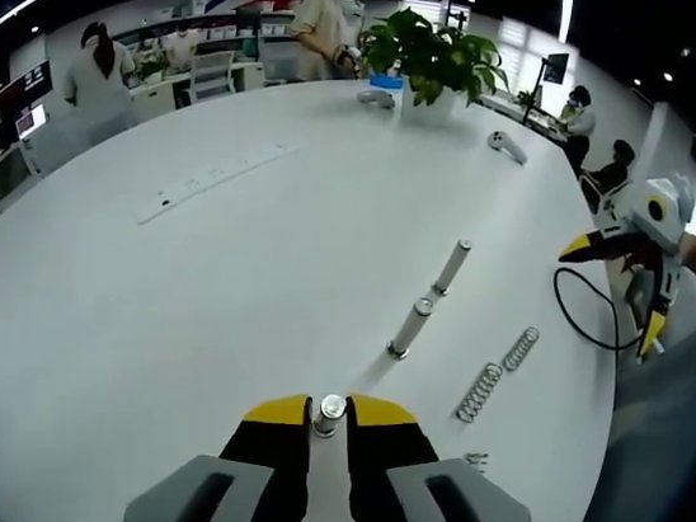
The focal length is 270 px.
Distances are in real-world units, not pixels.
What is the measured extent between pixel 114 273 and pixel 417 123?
2.365 ft

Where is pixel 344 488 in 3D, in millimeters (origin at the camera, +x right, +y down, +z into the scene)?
(0, 133, 116)

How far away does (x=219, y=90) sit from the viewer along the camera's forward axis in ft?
7.083

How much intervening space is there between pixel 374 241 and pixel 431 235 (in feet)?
0.233

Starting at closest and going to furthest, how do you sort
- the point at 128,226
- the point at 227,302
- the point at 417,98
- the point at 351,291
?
the point at 227,302 < the point at 351,291 < the point at 128,226 < the point at 417,98

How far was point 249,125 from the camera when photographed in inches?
19.82

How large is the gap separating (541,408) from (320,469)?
18.4 centimetres

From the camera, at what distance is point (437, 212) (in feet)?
1.071

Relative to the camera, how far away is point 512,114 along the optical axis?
2.336 metres

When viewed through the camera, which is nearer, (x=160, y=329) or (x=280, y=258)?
(x=160, y=329)

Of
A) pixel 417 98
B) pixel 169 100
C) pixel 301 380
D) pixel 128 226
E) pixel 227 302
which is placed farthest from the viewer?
pixel 169 100

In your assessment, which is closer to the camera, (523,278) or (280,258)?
(280,258)

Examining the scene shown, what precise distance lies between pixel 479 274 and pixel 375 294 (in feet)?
0.393

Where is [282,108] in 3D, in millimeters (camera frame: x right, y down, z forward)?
(-169, -411, 620)

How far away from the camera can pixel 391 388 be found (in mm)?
167

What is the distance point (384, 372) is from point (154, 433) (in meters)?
0.168

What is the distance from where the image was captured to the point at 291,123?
0.519 m

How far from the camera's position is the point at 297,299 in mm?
210

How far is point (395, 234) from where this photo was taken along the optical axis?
28.3 cm

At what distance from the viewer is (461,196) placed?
0.372 metres

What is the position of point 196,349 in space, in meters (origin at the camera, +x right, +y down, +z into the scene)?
(-0.110, 0.064, 0.165)

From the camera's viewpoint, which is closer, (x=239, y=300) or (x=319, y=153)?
(x=239, y=300)

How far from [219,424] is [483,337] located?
0.702 feet
